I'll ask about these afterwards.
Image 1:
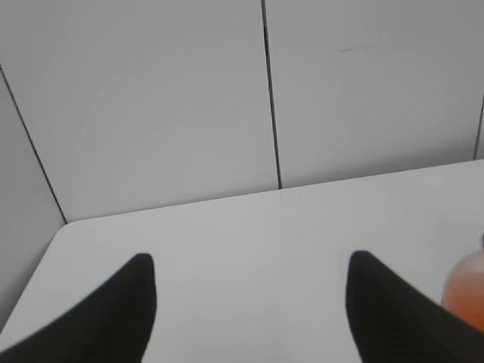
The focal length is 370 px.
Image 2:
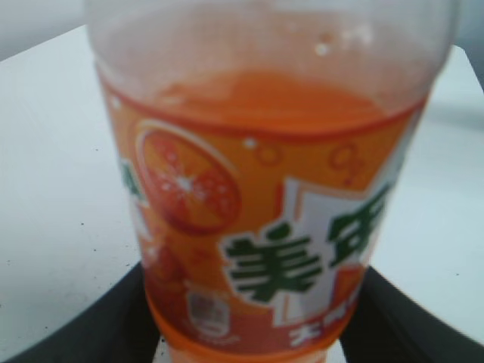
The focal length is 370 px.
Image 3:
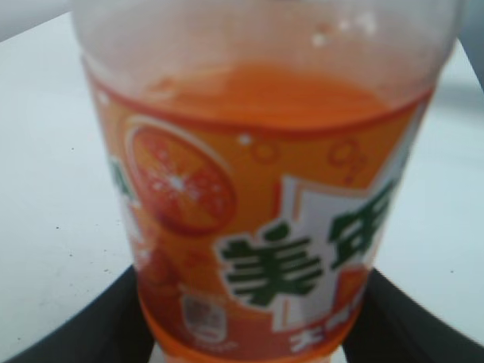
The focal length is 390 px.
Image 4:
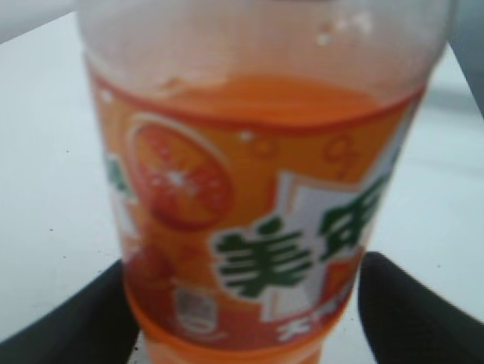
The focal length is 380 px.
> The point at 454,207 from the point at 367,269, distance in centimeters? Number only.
19.1
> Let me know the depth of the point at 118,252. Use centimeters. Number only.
23.0
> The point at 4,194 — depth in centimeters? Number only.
26.2
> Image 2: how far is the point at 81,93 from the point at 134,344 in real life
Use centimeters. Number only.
33.5
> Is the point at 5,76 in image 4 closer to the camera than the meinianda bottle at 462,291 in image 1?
no
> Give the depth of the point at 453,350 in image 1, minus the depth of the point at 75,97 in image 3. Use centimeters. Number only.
-28.6
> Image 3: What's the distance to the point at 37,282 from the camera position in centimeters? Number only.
21.3
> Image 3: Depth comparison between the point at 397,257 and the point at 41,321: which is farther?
point at 397,257
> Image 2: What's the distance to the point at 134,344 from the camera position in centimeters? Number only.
8.9
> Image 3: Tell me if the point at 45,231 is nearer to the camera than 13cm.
no
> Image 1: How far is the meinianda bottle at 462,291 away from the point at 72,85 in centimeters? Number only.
55.7
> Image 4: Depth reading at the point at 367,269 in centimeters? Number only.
11.2
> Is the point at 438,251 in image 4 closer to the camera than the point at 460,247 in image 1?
yes
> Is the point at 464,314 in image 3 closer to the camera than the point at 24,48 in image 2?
yes
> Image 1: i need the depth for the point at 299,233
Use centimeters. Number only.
54.0
